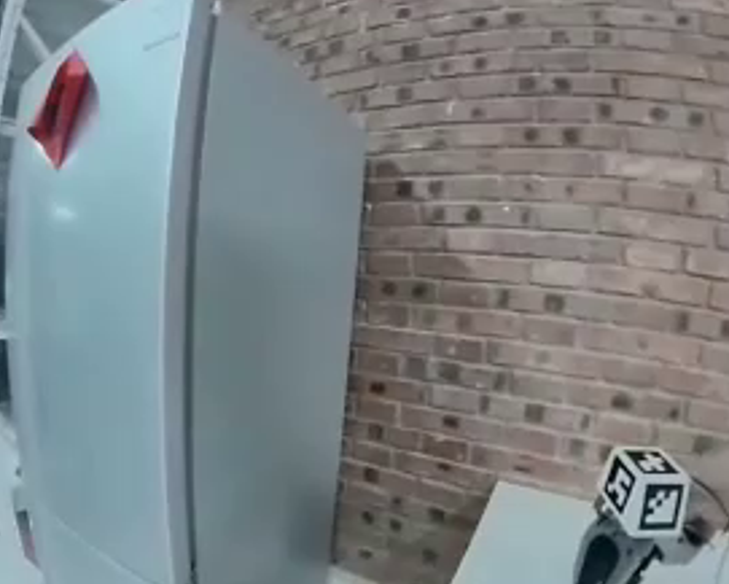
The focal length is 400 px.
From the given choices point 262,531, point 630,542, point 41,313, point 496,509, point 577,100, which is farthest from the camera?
point 577,100

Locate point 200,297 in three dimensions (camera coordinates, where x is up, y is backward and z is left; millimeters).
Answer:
(-2, -500, 210)

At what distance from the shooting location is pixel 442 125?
954 mm

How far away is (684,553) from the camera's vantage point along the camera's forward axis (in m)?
0.33

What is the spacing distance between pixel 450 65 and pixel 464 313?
0.59 meters

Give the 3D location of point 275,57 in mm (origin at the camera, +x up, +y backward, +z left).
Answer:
(380, -625, 132)

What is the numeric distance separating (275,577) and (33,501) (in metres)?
0.55

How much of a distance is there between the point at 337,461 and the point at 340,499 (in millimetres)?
170

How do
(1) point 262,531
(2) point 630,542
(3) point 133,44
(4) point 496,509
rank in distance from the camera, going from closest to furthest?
(2) point 630,542 < (3) point 133,44 < (1) point 262,531 < (4) point 496,509

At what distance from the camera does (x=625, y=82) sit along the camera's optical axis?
2.601ft

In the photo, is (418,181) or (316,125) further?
(418,181)

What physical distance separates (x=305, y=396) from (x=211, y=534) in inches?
12.48

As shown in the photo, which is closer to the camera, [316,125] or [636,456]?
[636,456]

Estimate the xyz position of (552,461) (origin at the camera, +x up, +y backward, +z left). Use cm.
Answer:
(-35.1, -79.8, -41.9)

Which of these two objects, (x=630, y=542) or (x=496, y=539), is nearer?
(x=630, y=542)

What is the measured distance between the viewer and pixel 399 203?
987mm

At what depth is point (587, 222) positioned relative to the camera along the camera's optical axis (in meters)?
0.82

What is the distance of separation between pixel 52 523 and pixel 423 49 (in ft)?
4.39

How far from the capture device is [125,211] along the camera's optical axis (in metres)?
0.47

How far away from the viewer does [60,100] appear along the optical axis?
0.51 meters

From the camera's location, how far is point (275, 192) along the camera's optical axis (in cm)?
64.6

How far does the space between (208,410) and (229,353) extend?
0.288 ft

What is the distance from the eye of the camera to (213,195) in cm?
52.0
